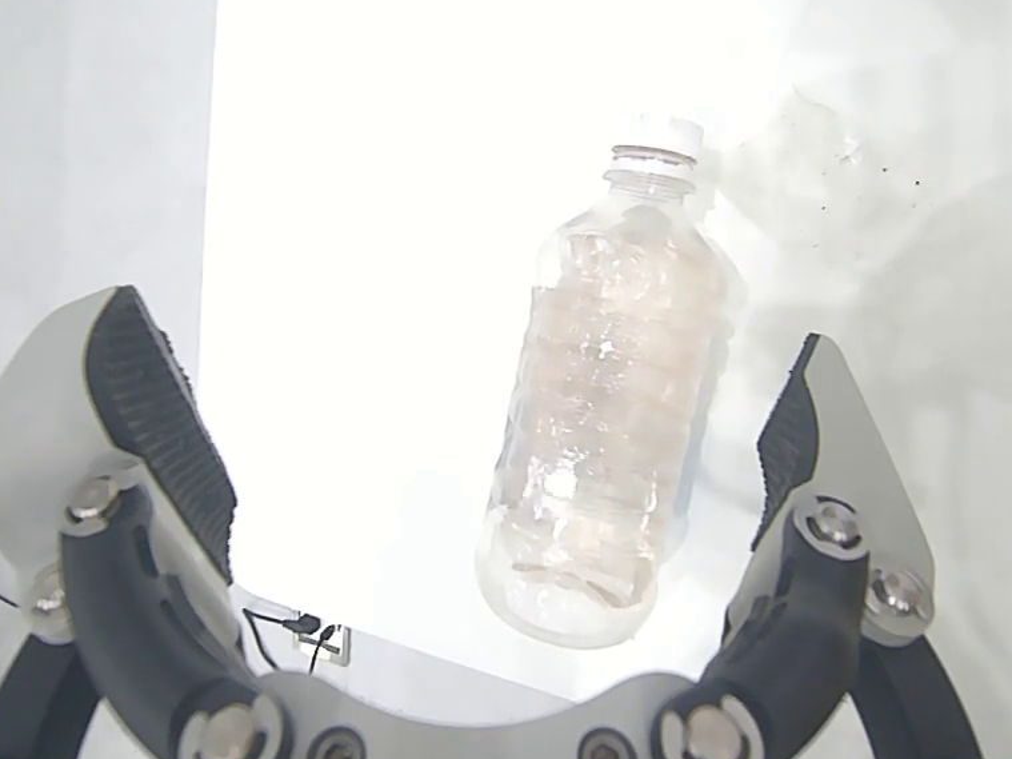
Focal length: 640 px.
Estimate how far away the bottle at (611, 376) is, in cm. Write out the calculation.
True span ≈ 18.0 cm
Endpoints: (556, 643), (664, 122)
Apparent span = √((664 − 556)² + (643 − 122)²) = 532 px
Distance = focal length × true span ÷ apparent span = 640 × 18.0 ÷ 532 = 21.7 cm
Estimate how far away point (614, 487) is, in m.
0.214
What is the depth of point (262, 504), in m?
0.332
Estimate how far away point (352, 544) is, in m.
0.313
